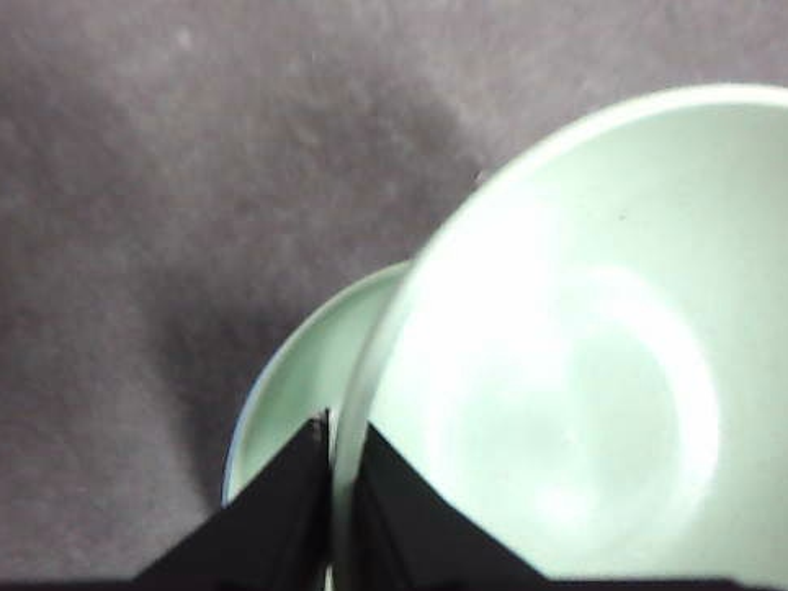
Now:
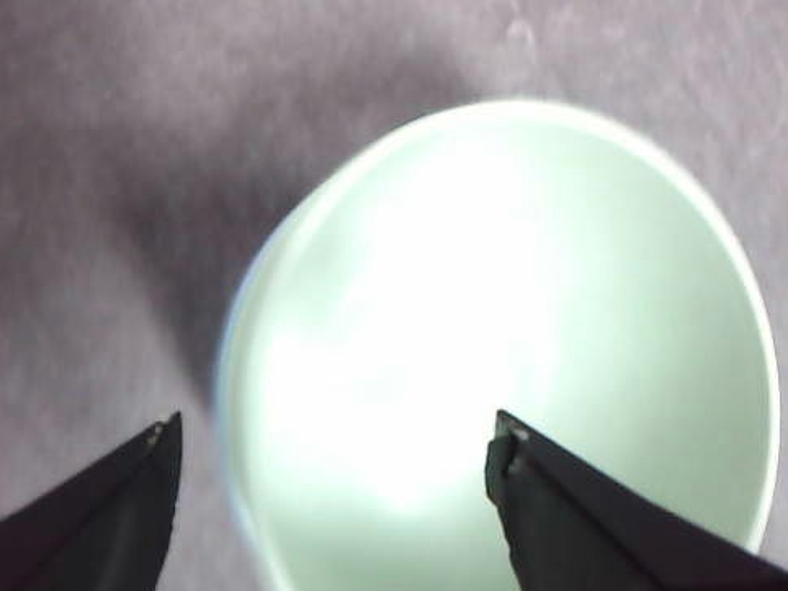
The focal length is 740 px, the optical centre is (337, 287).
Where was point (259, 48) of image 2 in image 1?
[264, 203]
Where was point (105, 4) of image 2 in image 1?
[135, 172]
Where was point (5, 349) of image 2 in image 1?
[40, 472]
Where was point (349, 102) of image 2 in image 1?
[343, 245]
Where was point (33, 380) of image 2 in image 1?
[64, 500]
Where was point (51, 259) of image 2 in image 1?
[83, 389]
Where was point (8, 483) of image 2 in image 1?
out of view
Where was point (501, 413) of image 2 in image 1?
moved
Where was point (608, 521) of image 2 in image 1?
on the gripper
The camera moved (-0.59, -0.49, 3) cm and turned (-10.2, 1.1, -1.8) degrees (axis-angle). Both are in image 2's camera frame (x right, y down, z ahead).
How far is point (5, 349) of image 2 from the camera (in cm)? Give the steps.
Match in image 1: (40, 472)
Lens distortion: small
Without the rotation = (40, 472) rotated by (10.2, -1.1, 1.8) degrees = (28, 328)
Disparity in x = 28 - 5 = 23 px
Pixels from centre = 28 - 337 = -309 px
Depth = (focal length · move right - pixels from centre · move ahead) / disparity = (740 · (-0.59) - (-309) · 3) / 23 = (-436.6 - (-927)) / 23 = 490.4 / 23 = 21.3 cm
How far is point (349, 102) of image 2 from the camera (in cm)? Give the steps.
Match in image 1: (343, 245)
Lens distortion: small
Without the rotation = (343, 245) rotated by (10.2, -1.1, 1.8) degrees = (332, 110)
Disparity in x = 332 - 349 = -17 px
Pixels from centre = 332 - 337 = -5 px
Depth = (focal length · move right - pixels from centre · move ahead) / disparity = (740 · (-0.59) - (-5) · 3) / (-17) = (-436.6 - (-15)) / (-17) = -421.6 / (-17) = 24.8 cm
